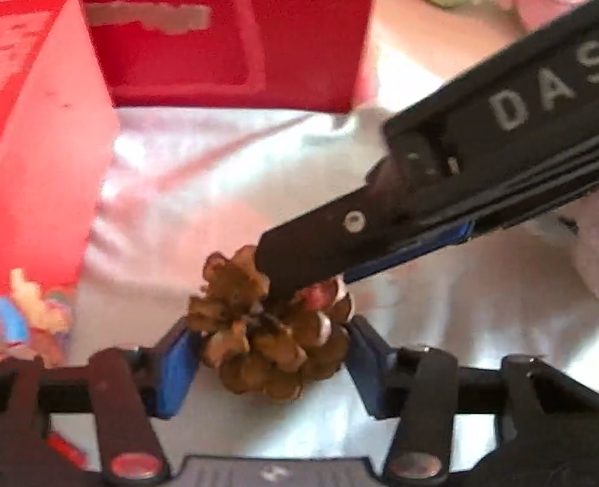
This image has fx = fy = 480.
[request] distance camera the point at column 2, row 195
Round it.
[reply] 11 centimetres
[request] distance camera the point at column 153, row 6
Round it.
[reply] 16 centimetres
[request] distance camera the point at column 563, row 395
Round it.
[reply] 8 centimetres
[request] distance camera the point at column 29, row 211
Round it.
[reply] 13 centimetres
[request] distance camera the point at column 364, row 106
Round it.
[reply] 23 centimetres
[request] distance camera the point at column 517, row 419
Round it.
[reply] 7 centimetres
